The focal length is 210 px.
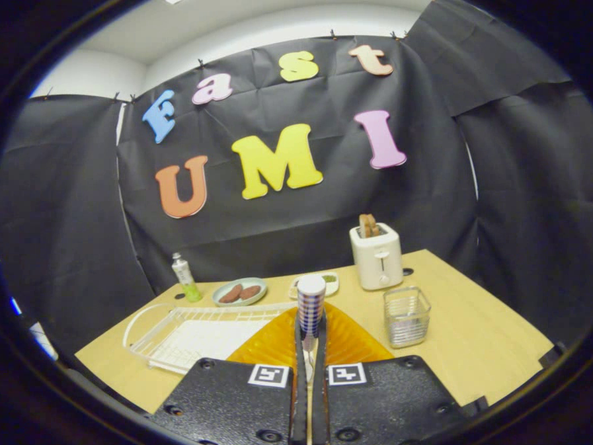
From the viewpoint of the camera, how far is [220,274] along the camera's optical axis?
36.06 inches

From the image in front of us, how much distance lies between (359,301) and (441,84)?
1.17 metres

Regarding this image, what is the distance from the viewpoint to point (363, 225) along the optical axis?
61.9 cm

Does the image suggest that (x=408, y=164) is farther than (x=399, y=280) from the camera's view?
Yes

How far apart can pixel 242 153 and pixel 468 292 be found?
3.142 feet

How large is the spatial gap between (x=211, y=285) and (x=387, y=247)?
2.303 feet

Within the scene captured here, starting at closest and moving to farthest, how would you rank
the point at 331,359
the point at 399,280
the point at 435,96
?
the point at 331,359 < the point at 399,280 < the point at 435,96

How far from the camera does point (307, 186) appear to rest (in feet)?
2.74

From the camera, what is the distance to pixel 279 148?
82.2 cm

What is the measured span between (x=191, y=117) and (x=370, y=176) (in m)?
0.90

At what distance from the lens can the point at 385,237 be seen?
52.5 centimetres

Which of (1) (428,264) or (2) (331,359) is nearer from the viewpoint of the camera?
(2) (331,359)

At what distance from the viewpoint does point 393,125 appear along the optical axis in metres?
0.75

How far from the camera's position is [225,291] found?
0.72 m

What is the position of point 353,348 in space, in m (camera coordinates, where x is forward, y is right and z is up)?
(0.086, 0.027, -0.072)

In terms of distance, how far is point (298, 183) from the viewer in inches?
32.93

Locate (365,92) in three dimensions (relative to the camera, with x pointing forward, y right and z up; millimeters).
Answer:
(740, 293, 664)

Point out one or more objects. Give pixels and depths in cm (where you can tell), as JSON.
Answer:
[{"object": "clear wire basket", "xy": [406, 315]}, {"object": "spoon", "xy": [311, 301], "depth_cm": 9.9}, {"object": "white wire dish rack", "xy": [192, 336]}, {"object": "white toaster", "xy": [375, 256], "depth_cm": 53.2}, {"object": "orange ribbed plate", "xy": [352, 344], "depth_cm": 8.9}, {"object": "small bottle", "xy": [184, 278], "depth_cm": 65.6}]
